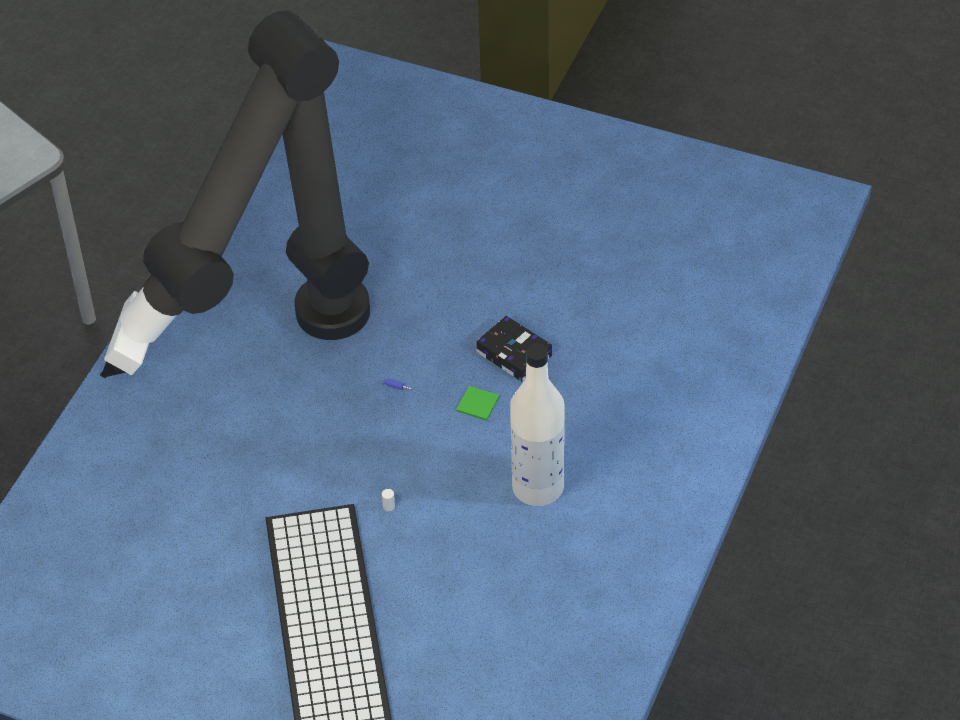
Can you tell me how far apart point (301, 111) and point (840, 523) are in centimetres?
163.6

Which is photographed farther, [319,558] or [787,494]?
[787,494]

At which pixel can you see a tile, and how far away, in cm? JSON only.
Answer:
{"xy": [477, 403], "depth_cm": 359.8}

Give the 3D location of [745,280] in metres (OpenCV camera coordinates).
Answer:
(0.417, -0.125, 3.753)

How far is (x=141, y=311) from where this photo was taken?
3.350 metres

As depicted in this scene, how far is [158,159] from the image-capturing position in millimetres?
5193

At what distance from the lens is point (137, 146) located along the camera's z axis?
522.1 centimetres

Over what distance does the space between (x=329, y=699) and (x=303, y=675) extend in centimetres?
5.4

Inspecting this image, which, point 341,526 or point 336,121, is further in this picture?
point 336,121

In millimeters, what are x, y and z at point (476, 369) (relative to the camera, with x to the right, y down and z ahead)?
(-5, 14, 3648)

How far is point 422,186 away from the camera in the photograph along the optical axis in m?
3.905

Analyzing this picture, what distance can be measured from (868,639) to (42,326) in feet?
5.856

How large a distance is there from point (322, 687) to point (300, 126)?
30.82 inches

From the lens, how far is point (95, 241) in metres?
5.038

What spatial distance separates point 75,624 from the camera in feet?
11.028

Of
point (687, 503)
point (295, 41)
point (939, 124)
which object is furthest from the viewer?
point (939, 124)

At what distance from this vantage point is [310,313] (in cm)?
368.3

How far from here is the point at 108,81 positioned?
17.578 feet

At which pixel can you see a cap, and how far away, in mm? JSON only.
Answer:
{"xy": [388, 500], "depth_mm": 3457}
